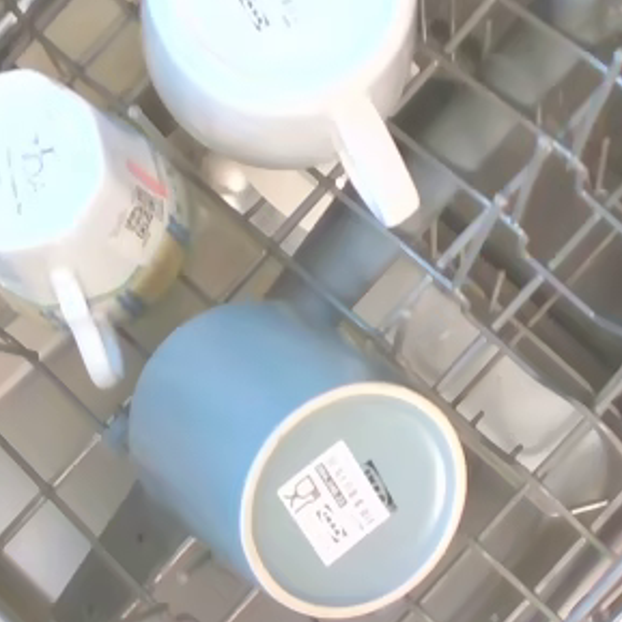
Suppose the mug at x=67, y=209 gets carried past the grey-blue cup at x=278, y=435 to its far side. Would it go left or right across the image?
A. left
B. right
B
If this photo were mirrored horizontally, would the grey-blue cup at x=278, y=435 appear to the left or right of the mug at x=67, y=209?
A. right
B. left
B
